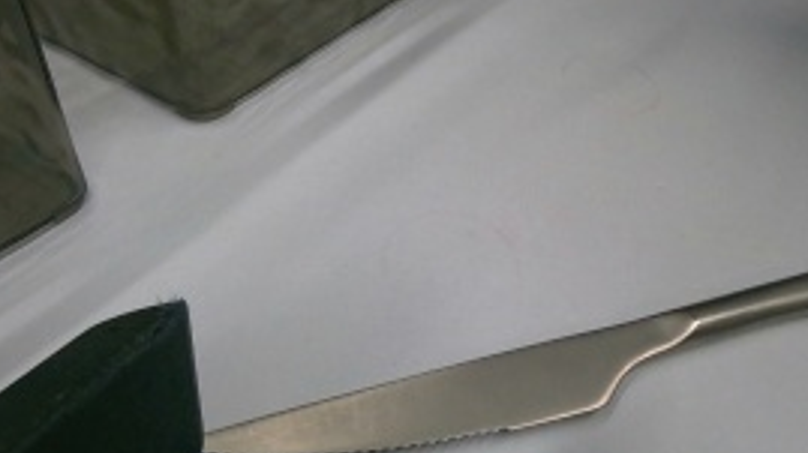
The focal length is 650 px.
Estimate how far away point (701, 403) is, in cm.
17.1
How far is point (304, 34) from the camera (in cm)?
22.9
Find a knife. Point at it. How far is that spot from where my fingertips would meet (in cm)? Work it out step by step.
Where the fingertips would meet: at (512, 325), depth ≈ 11.4 cm
Knife: at (572, 379), depth ≈ 16.8 cm
Forward = object depth - fingertip depth = 16.8 - 11.4 = 5.4 cm
Right of the fingertips ≈ 2.0 cm
Down from the fingertips ≈ 1.8 cm
Total distance = √(forward² + right² + down²) = √(5.4² + 2.0² + 1.8²) = 6.0 cm
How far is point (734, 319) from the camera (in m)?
0.188
